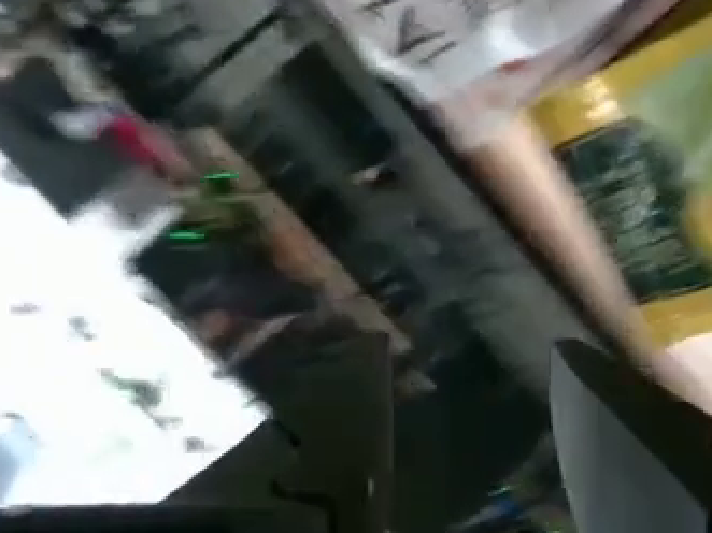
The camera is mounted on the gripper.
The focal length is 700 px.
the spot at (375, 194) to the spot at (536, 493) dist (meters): 1.6
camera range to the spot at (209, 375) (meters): 3.2
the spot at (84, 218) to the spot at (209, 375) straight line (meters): 0.9
